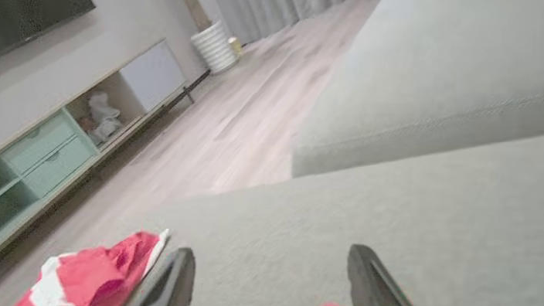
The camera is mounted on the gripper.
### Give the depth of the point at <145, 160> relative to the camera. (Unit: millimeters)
2376 mm

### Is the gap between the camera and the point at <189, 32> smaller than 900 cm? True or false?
true

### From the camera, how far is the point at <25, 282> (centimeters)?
160.2 cm

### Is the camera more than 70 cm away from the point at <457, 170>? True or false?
false

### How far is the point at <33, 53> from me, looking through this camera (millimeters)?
2472 mm

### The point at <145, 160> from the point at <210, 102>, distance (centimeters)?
70.8 cm

